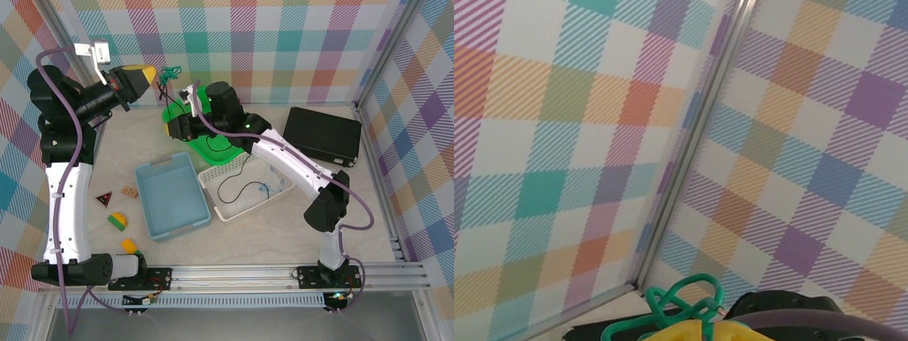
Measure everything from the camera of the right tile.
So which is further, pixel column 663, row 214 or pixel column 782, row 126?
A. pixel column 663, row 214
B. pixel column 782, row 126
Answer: A
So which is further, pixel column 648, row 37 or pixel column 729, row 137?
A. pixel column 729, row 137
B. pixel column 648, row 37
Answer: A
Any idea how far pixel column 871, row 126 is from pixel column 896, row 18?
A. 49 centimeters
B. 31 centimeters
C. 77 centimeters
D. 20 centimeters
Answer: D
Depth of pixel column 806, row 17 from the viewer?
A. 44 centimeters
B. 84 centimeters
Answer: B
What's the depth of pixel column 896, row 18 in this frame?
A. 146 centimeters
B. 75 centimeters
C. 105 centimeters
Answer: B
